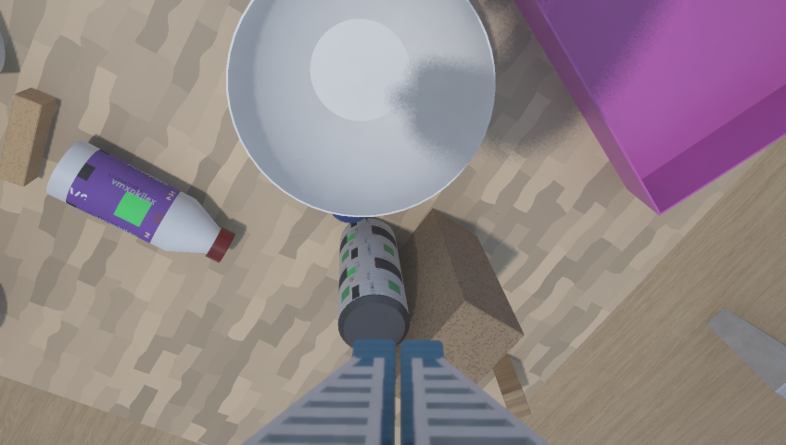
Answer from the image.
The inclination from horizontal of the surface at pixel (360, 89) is 0 deg.
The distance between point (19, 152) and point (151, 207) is 0.110 m.
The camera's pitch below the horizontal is 63 deg.
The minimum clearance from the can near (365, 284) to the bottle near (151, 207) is 0.093 m.
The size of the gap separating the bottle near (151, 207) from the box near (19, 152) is 0.023 m.
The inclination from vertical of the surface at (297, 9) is 40 deg.
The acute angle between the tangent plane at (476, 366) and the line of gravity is 90 deg.
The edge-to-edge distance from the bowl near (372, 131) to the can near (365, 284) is 0.044 m.
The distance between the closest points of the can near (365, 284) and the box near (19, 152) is 0.257 m.
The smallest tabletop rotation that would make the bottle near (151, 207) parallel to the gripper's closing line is 34 deg.
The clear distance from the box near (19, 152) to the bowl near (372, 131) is 0.164 m.
